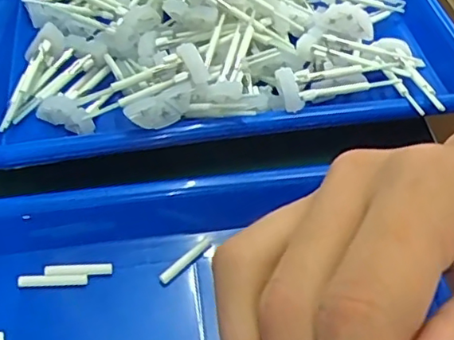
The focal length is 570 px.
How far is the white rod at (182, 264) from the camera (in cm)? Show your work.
Endpoints: (160, 282), (211, 238)
Physical size ≈ 3.6 cm
Size in the image = sqrt((211 - 160)^2 + (282 - 238)^2) = 67 px
Depth = focal length * physical size / size in the image = 570 * 3.6 / 67 = 30.6 cm
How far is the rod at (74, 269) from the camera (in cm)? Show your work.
Endpoints: (43, 271), (112, 269)
Physical size ≈ 3.6 cm
Size in the image = sqrt((112 - 43)^2 + (271 - 269)^2) = 69 px
Depth = focal length * physical size / size in the image = 570 * 3.6 / 69 = 29.7 cm
